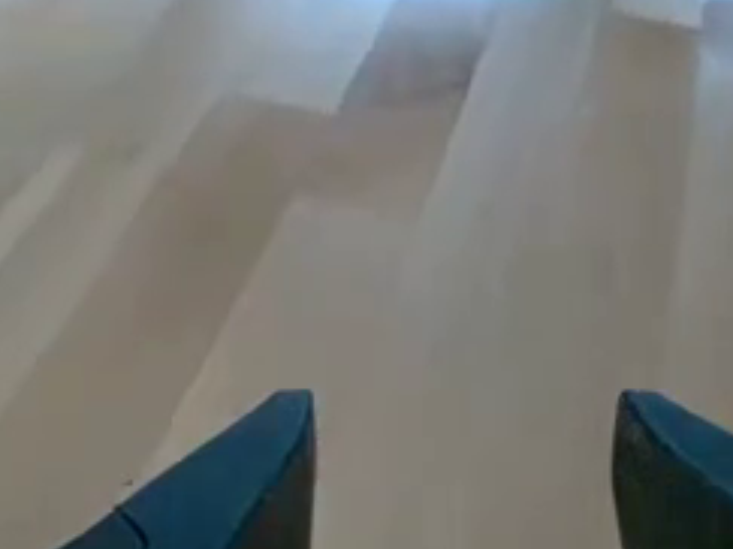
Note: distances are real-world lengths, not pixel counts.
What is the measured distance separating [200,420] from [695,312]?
16.9 cm

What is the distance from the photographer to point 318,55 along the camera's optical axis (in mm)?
420

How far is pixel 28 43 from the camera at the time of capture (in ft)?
1.363

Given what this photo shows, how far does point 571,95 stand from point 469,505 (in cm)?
20.3

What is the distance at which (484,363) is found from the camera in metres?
0.312

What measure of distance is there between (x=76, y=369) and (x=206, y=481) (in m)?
0.234

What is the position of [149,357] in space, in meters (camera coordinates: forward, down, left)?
(0.307, 0.026, 0.068)

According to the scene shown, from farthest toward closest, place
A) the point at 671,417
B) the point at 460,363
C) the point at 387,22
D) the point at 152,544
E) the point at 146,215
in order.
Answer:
1. the point at 387,22
2. the point at 146,215
3. the point at 460,363
4. the point at 671,417
5. the point at 152,544

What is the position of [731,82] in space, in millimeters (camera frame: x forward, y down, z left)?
(424, -84, -160)

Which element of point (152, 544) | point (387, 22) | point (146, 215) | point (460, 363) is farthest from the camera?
point (387, 22)

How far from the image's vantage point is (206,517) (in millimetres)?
75

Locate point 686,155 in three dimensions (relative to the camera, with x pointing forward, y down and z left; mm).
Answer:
(388, -48, -128)

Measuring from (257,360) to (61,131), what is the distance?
0.136 m

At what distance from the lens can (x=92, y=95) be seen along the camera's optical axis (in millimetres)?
394

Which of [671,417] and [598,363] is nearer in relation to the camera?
[671,417]

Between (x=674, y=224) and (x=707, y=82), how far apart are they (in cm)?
9.7

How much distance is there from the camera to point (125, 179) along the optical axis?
1.186 feet

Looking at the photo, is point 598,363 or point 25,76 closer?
point 598,363

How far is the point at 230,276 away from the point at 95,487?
8.8 centimetres

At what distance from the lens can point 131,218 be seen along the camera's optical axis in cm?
34.8

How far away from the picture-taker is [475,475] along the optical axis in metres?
0.284

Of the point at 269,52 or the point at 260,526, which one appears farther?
the point at 269,52

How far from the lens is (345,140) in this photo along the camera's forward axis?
1.256 feet
